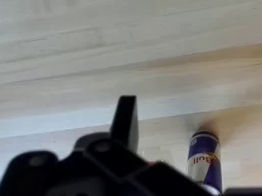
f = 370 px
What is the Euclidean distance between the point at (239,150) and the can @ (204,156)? Approx. 8.8 cm
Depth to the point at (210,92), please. Approx. 57.8 cm
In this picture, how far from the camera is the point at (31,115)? Approx. 66.2 cm
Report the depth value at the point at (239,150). Approx. 61.3 cm
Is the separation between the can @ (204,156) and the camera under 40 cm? Nope
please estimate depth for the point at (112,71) Approx. 59.4 cm
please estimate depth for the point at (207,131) Approx. 61.0 cm
